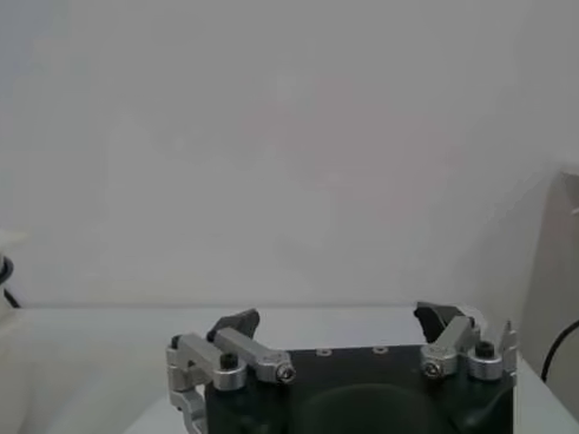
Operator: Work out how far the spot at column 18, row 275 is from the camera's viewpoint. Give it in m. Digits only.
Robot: 0.644
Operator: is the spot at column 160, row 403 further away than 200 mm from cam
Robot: yes
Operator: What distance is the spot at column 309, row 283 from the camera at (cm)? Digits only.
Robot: 61.1
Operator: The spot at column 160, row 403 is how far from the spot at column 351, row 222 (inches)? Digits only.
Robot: 13.6
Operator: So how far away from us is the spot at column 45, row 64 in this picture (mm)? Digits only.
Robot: 563
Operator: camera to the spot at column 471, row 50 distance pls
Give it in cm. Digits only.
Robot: 51.0
